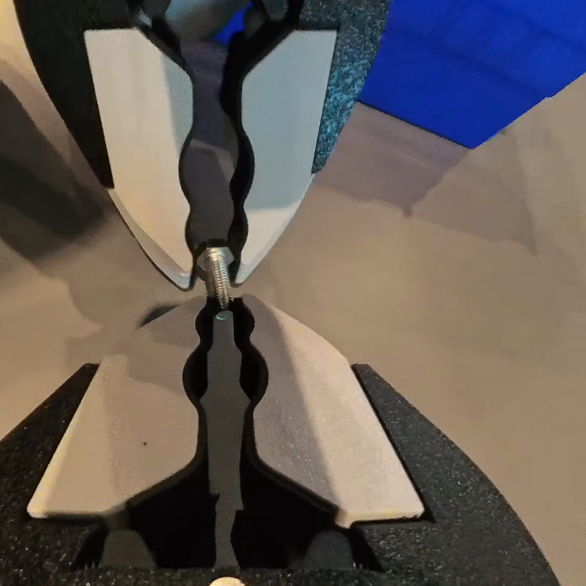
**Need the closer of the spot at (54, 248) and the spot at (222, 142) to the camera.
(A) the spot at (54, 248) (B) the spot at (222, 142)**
A

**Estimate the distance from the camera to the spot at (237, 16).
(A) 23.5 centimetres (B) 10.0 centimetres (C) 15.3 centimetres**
A

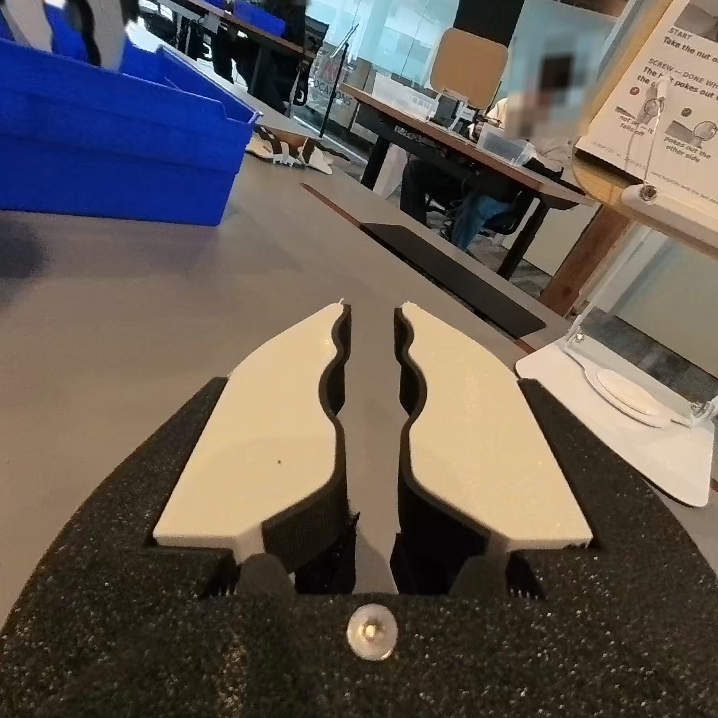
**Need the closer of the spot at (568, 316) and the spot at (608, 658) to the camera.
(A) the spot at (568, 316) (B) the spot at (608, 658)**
B

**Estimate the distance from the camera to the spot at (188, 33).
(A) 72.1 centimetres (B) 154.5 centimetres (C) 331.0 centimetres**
C

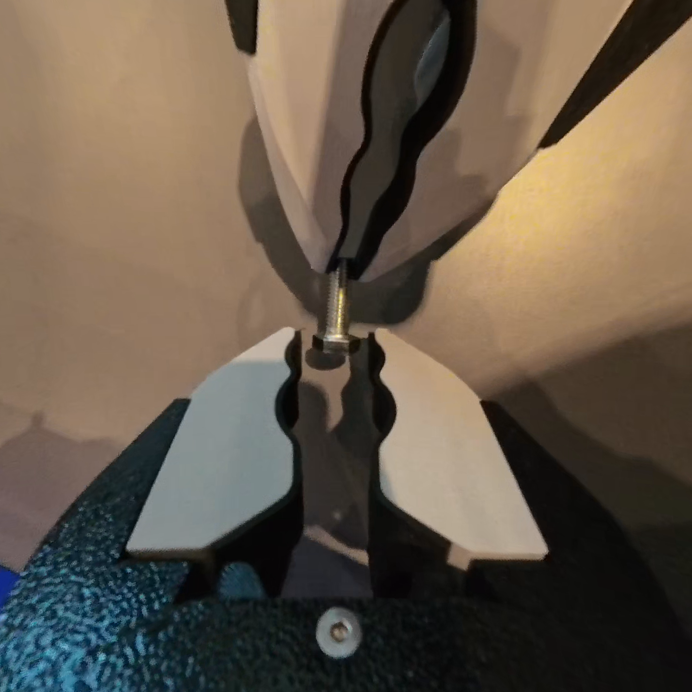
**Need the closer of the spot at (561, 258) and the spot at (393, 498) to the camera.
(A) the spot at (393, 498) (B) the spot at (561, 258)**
A

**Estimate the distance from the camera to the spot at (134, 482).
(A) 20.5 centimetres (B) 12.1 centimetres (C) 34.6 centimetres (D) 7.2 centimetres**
D

